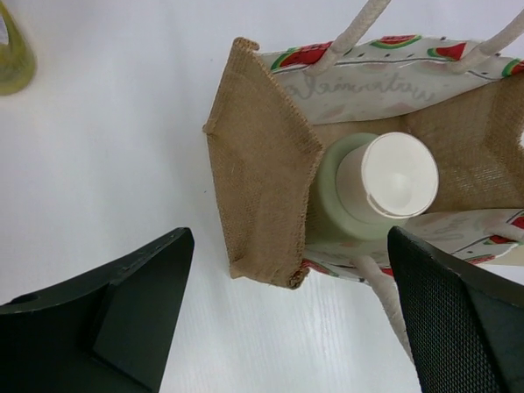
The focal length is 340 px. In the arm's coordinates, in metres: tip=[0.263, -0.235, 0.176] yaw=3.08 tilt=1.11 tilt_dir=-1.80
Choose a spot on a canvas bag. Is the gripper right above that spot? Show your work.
Canvas bag: pixel (265, 147)
Spot straight below the gripper: (233, 250)
Gap right in the picture ≈ 0.006 m
Gap up in the picture ≈ 0.063 m
Picture right, in the arm's axes = (cos(yaw), sin(yaw)) = (cos(3.08), sin(3.08)) = (-0.998, 0.062)
Picture up, in the arm's axes = (-sin(yaw), cos(yaw)) = (-0.062, -0.998)
Move = gap right * picture right + gap up * picture up = 0.006 * (-0.998, 0.062) + 0.063 * (-0.062, -0.998) = (-0.010, -0.063) m
New position = tip + move = (0.263, -0.235) + (-0.010, -0.063) = (0.253, -0.298) m
Length of the move = sqrt((-0.010)^2 + (-0.063)^2) = 0.064 m
Lined up (within 0.02 m)? 0.064 >= 0.02, so no
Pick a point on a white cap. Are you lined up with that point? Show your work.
White cap: pixel (388, 177)
Spot straight below the gripper: (233, 250)
Gap right in the picture ≈ 0.059 m
Gap up in the picture ≈ 0.033 m
Picture right, in the arm's axes = (cos(yaw), sin(yaw)) = (cos(3.08), sin(3.08)) = (-0.998, 0.062)
Picture up, in the arm's axes = (-sin(yaw), cos(yaw)) = (-0.062, -0.998)
Move = gap right * picture right + gap up * picture up = 0.059 * (-0.998, 0.062) + 0.033 * (-0.062, -0.998) = (-0.061, -0.029) m
New position = tip + move = (0.263, -0.235) + (-0.061, -0.029) = (0.202, -0.264) m
Length of the move = sqrt((-0.061)^2 + (-0.029)^2) = 0.068 m
Lined up (within 0.02 m)? 0.068 >= 0.02, so no
